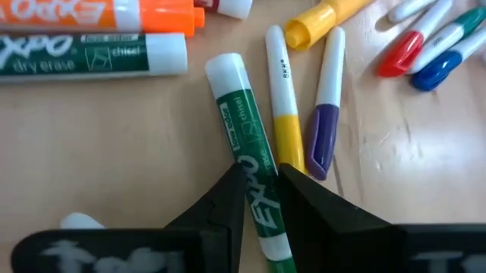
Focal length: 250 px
how far between the purple-capped pen located at 325,114 and the yellow-and-white pen located at 284,114 Answer: About 19 mm, straight-line.
How much is the width of the yellow-and-white pen located at 284,114? Answer: I'd put it at 10 mm.
Please tell me how long the yellow-and-white pen located at 284,114 is. Answer: Around 64 mm long.
